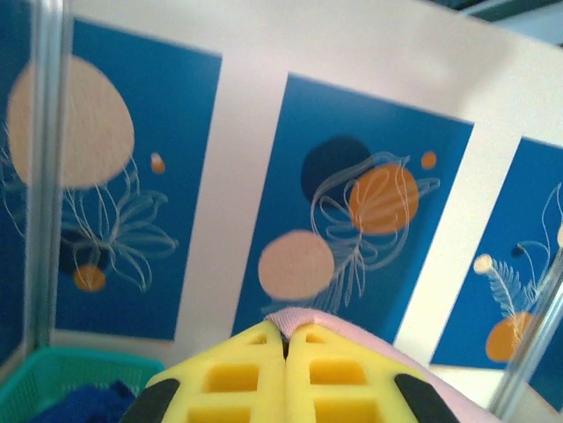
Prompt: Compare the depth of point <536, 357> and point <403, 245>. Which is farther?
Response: Point <536, 357>

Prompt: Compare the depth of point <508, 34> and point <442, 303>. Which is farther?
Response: Point <442, 303>

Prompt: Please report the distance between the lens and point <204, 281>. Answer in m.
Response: 0.747 m

